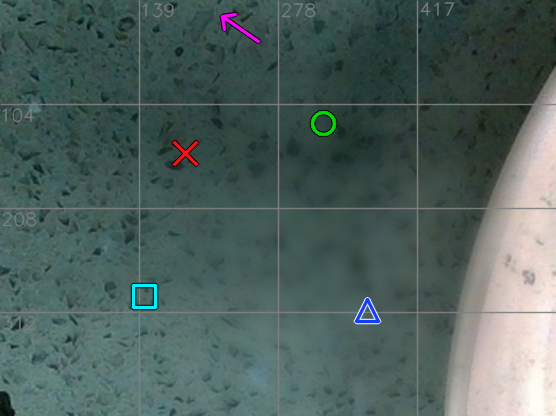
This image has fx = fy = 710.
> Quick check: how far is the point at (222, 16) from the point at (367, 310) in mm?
About 61 mm, straight-line.
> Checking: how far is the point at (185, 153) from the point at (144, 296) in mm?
I get 28 mm.
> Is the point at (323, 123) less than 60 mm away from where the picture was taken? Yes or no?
No.
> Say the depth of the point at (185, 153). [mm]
Its depth is about 131 mm.
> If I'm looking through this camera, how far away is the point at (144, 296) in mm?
132 mm.
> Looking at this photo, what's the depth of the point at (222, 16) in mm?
The camera is 130 mm from the point at (222, 16).
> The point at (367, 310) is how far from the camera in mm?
It's about 138 mm away.
